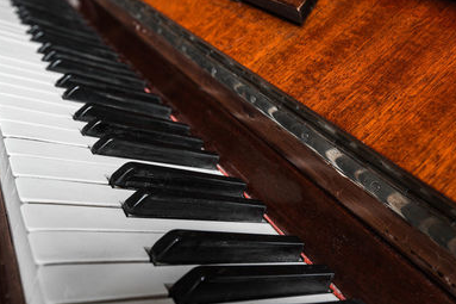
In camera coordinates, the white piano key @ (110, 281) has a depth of 36.6 centimeters.
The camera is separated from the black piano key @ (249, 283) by 39.2 centimeters.
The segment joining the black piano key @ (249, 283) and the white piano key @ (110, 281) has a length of 7.8 centimeters.
